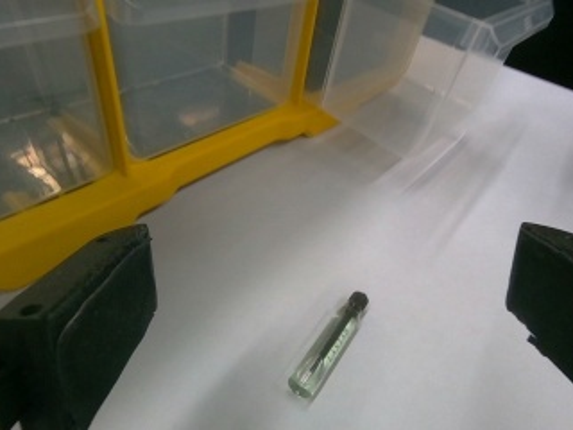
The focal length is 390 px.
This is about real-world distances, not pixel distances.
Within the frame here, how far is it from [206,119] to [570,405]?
0.21m

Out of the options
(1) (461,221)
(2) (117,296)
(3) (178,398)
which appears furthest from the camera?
(1) (461,221)

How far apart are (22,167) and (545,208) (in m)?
0.29

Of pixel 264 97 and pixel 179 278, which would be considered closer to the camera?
pixel 179 278

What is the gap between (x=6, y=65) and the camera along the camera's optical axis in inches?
4.94

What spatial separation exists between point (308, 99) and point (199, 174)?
9.2cm

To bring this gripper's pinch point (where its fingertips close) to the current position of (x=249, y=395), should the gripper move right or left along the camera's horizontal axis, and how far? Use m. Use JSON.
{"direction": "left", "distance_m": 0.025}

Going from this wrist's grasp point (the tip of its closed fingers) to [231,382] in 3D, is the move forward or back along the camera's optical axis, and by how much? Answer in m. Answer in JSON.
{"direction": "forward", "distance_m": 0.029}

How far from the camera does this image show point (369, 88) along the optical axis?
8.66 inches

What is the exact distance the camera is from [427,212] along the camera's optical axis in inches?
9.14

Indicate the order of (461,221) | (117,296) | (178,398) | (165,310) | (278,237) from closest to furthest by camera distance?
(117,296), (178,398), (165,310), (278,237), (461,221)

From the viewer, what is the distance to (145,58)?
16.0cm

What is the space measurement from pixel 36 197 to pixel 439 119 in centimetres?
20.3

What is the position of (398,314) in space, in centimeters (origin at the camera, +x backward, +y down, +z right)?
(-17.5, 4.5, 5.1)

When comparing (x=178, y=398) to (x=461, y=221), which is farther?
(x=461, y=221)

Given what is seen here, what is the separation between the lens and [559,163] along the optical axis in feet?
0.98

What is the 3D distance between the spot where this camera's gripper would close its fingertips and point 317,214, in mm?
104

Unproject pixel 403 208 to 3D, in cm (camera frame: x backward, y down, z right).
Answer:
(-23.2, -0.4, 7.0)

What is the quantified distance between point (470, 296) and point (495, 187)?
4.24 inches

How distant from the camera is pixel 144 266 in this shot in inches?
3.31

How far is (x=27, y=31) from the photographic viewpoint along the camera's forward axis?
4.44 inches

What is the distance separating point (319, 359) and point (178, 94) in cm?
13.4

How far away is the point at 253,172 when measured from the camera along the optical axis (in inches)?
9.24

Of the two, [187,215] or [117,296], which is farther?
[187,215]

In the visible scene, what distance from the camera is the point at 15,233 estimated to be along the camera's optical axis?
0.15 meters

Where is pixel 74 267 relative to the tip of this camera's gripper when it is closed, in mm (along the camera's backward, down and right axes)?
(41, 3, -51)

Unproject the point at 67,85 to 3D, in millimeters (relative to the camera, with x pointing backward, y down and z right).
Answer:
(-143, -48, -81)
